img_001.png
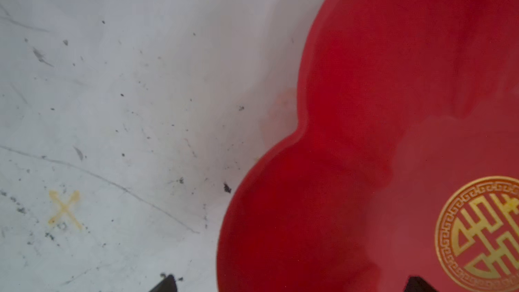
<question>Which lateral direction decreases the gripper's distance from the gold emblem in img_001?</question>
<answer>right</answer>
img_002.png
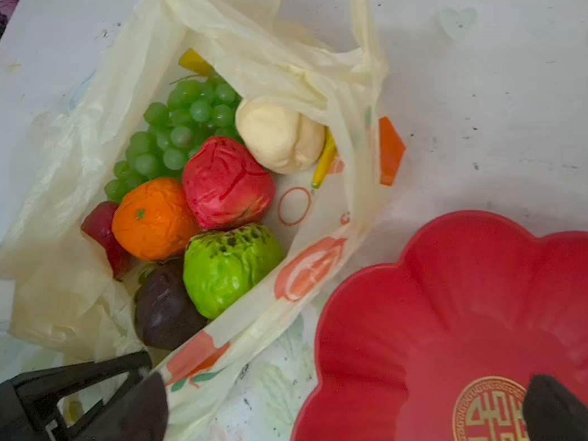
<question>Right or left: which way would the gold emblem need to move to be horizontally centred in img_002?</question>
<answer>left</answer>
